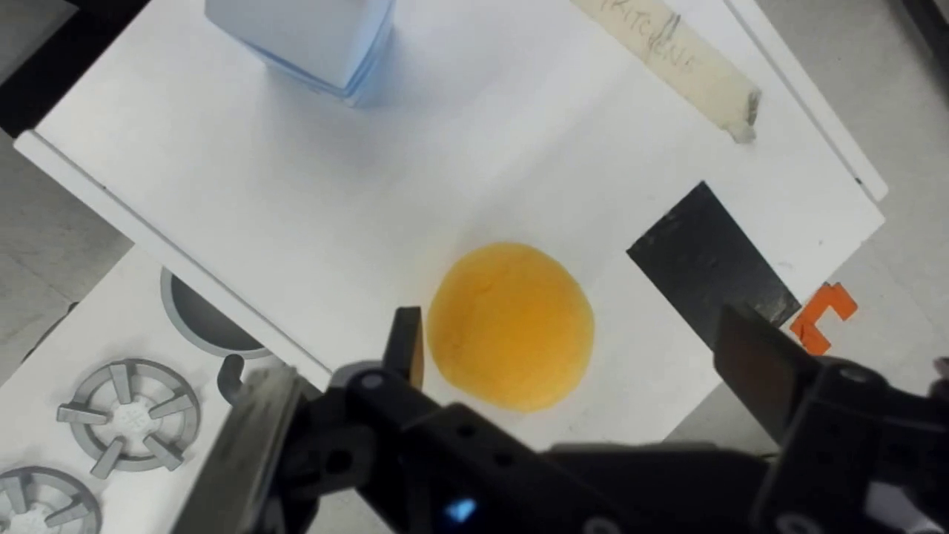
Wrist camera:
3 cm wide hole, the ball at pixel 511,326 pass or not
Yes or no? no
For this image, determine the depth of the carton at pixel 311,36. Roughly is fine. 14 cm
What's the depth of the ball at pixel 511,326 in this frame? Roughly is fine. 20 cm
